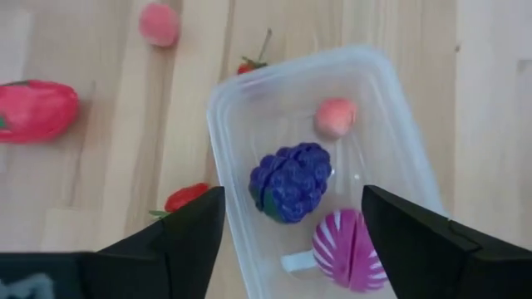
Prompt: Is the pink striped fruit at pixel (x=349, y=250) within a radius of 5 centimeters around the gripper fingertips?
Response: no

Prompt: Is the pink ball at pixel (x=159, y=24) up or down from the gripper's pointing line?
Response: For pointing at the pink ball at pixel (x=159, y=24), the required vertical shift in the gripper frame is up.

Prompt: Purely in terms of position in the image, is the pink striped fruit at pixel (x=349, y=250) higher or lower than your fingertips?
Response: The pink striped fruit at pixel (x=349, y=250) is lower in the image.

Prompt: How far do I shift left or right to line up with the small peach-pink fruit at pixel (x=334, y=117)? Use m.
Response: About 0.037 meters to the right, I think.

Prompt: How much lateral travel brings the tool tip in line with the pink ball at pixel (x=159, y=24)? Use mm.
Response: 98 millimeters to the left to line up with the pink ball at pixel (x=159, y=24).

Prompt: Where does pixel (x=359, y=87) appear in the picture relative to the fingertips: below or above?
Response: Pixel (x=359, y=87) appears above the fingertips in the picture.

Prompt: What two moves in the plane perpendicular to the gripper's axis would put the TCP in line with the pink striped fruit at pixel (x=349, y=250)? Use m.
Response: To line the gripper up with the pink striped fruit at pixel (x=349, y=250) in its own frame, it should move 0.040 meters to the right and 0.060 meters down.

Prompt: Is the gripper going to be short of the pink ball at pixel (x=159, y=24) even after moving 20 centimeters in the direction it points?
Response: no

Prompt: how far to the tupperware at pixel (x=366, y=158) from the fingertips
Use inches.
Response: I estimate 4.9 inches.

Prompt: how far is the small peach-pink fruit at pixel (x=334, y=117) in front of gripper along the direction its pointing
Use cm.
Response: Approximately 9.1 centimeters.

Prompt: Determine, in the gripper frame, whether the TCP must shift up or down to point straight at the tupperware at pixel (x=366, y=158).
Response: To aim directly at the tupperware at pixel (x=366, y=158), the end effector must shift, in its own frame, down.

